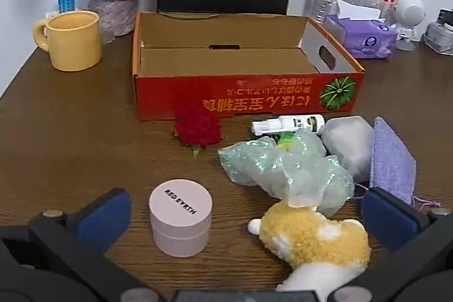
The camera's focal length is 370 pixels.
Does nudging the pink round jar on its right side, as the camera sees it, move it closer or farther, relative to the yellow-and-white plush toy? farther
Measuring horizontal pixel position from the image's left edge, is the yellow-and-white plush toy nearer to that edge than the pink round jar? no
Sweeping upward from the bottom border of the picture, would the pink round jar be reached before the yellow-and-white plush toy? no
